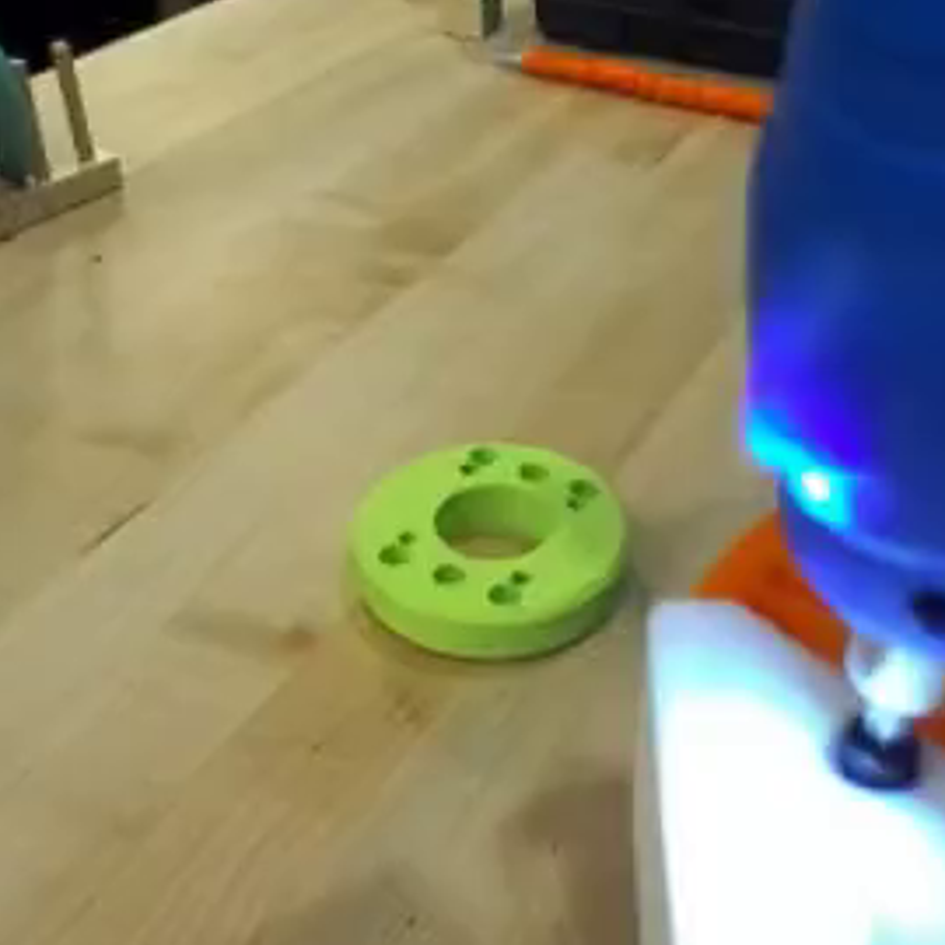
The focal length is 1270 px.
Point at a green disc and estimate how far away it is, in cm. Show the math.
Position in the image: (491, 530)
Opposite edges: (351, 553), (624, 553)
Size in pixels = 624 - 351 = 273 px
Real size: about 8.6 cm
Distance from the camera = focal length * real size / size in pixels = 1270 * 8.6 / 273 = 40.0 cm
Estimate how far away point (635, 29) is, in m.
0.799
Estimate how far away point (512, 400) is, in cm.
50.1
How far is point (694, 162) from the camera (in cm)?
68.9
